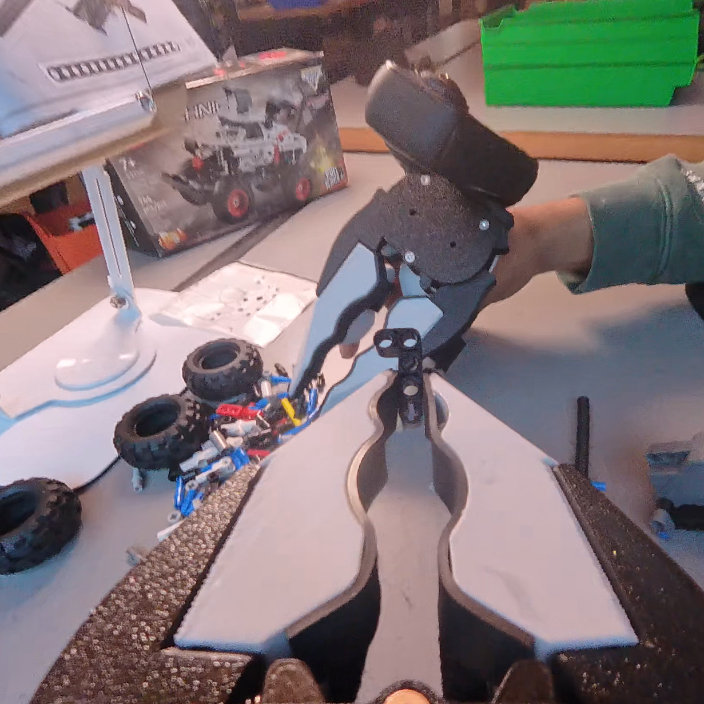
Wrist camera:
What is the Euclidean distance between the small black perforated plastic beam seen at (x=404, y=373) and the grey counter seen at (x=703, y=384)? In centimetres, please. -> roughly 26.3 cm
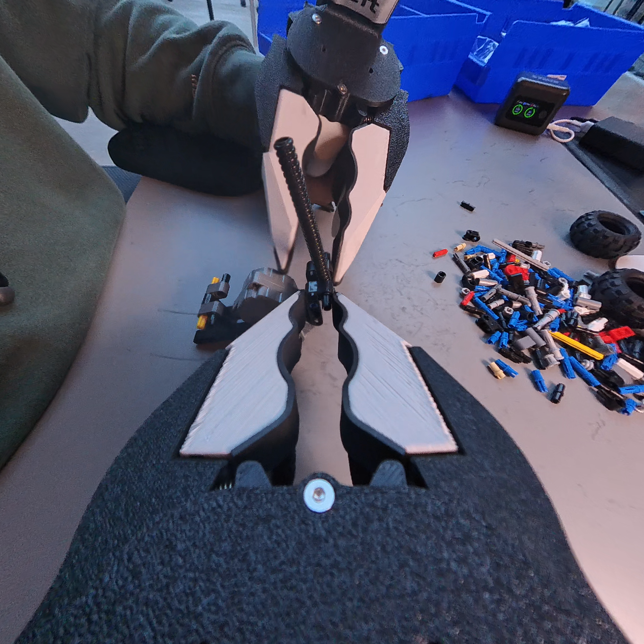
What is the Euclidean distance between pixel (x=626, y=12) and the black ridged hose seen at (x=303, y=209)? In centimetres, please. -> roughly 646.1 cm
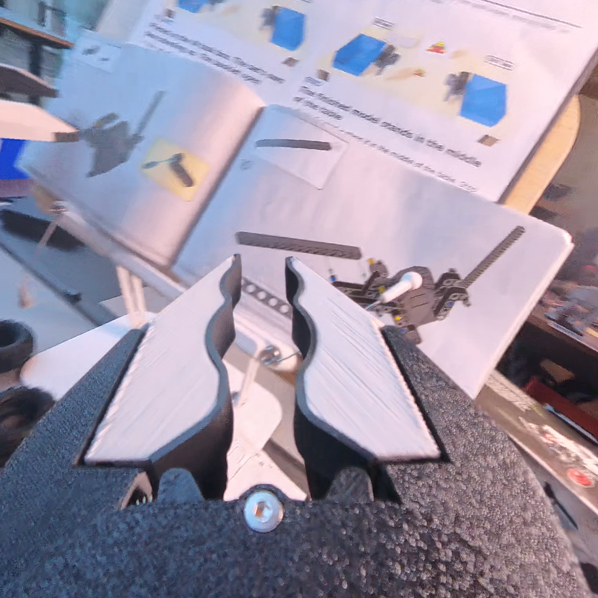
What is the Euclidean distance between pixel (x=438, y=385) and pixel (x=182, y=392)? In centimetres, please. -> roughly 5.9 cm
